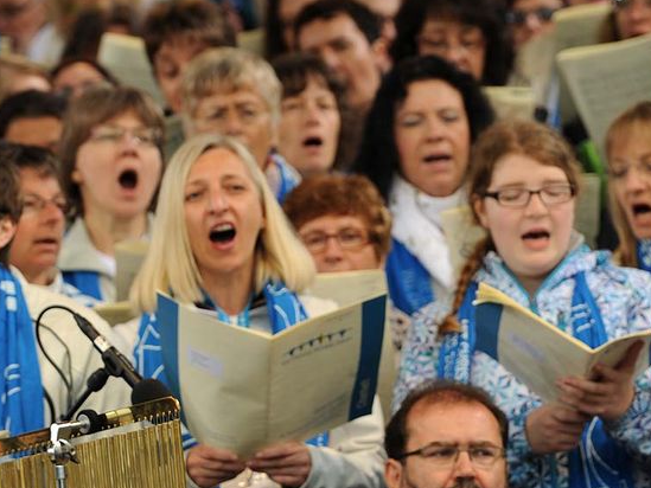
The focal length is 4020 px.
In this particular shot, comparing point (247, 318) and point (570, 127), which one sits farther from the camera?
point (570, 127)

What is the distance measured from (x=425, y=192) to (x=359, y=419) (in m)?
2.77

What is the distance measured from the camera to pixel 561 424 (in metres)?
10.6

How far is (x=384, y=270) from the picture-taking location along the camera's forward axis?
13397mm

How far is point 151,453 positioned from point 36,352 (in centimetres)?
137

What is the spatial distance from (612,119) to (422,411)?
4552 mm

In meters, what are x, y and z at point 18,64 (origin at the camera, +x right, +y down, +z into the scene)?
(-1.24, -0.72, 16.24)

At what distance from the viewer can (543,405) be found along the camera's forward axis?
10.7 meters

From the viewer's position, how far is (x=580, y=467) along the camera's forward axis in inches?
432

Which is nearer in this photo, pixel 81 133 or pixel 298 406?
pixel 298 406

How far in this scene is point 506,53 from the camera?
16209mm

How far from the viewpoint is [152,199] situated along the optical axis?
1398cm

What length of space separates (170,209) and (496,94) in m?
3.54

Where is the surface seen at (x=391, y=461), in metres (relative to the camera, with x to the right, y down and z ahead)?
(0.18, 0.58, 10.62)

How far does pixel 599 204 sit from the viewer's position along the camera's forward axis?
13573 millimetres

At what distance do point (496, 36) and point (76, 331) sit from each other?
576cm

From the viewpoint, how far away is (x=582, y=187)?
13.1m

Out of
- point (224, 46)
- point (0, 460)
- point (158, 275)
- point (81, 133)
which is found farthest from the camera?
point (224, 46)

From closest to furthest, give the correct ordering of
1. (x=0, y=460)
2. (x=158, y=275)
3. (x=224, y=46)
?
(x=0, y=460) < (x=158, y=275) < (x=224, y=46)

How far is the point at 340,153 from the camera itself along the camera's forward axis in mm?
15485

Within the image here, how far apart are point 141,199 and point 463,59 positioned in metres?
2.82

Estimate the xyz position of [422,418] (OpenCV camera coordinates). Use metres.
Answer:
(0.26, 0.46, 10.56)

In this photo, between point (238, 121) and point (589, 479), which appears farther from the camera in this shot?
point (238, 121)
